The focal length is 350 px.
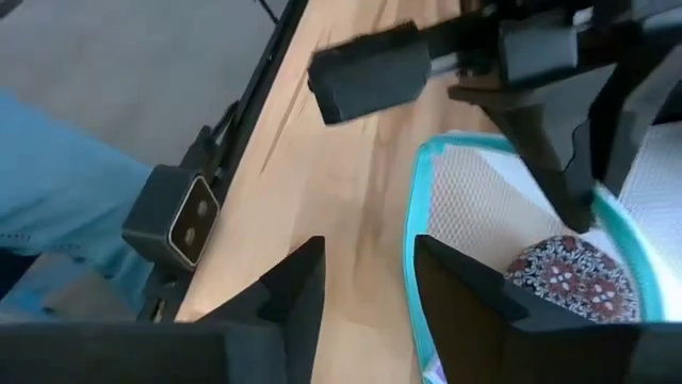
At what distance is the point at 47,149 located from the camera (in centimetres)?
40.9

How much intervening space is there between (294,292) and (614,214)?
0.412 feet

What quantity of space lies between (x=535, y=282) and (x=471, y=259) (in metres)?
0.153

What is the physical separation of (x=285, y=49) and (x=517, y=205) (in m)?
0.246

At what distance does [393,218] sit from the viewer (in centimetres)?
24.6

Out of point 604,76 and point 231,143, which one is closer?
point 604,76

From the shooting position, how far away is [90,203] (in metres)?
0.398

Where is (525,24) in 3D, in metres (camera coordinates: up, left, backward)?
(0.049, -0.053, -0.098)

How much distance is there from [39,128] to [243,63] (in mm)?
999

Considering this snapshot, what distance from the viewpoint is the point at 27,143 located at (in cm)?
40.5

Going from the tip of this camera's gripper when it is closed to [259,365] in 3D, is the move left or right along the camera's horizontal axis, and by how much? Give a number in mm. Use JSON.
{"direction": "left", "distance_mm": 21}

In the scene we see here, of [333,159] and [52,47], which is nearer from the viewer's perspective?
[333,159]

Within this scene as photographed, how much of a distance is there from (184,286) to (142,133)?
3.627 feet

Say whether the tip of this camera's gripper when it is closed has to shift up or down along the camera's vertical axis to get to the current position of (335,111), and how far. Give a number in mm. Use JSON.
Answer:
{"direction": "up", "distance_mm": 41}

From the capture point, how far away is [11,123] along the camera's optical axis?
0.409 m

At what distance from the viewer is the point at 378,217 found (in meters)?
0.245

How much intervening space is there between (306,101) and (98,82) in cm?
128.5

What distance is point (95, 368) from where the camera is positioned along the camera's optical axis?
0.118ft

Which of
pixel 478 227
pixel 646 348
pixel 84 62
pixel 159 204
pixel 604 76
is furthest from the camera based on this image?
pixel 84 62

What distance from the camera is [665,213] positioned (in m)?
0.262

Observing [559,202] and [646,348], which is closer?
[646,348]

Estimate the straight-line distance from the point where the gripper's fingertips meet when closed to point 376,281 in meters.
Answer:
0.119

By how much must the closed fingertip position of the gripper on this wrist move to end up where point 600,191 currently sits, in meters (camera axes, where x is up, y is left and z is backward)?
(0.019, -0.087, -0.019)

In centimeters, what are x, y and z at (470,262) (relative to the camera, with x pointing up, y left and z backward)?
(-1.7, -3.1, -8.3)

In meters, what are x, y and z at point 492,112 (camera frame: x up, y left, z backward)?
(0.030, -0.056, -0.128)

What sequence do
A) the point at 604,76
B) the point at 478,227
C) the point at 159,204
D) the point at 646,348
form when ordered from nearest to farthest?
1. the point at 646,348
2. the point at 604,76
3. the point at 159,204
4. the point at 478,227

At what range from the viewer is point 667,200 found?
0.267 meters
